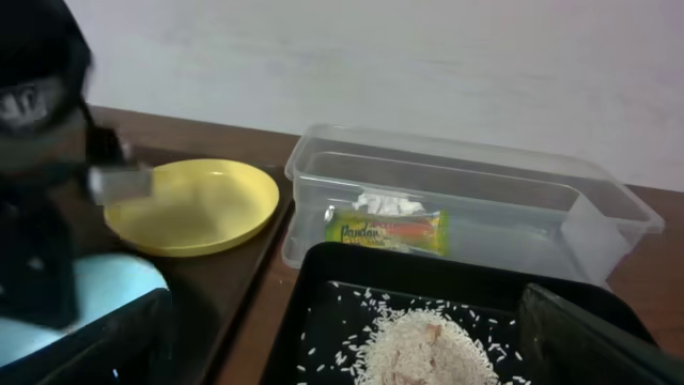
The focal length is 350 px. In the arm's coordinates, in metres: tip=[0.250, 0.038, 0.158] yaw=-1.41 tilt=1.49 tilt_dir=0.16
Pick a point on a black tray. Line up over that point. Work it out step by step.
Black tray: at (320, 279)
Going straight down, the gripper lands: below the picture
Gap right in the picture ≈ -0.010 m
Gap up in the picture ≈ 0.172 m
Picture right, in the arm's axes = (cos(yaw), sin(yaw)) = (cos(-1.41), sin(-1.41)) = (0.160, -0.987)
Picture up, in the arm's axes = (-sin(yaw), cos(yaw)) = (0.987, 0.160)
Move = gap right × picture right + gap up × picture up = -0.010 × (0.160, -0.987) + 0.172 × (0.987, 0.160) = (0.168, 0.037) m
Target = tip + move = (0.250, 0.038) + (0.168, 0.037) = (0.418, 0.075) m
Distance to move = √(0.168² + 0.037²) = 0.172 m
Lined up before the move (within 0.02 m)? 0.172 ≥ 0.02, so no
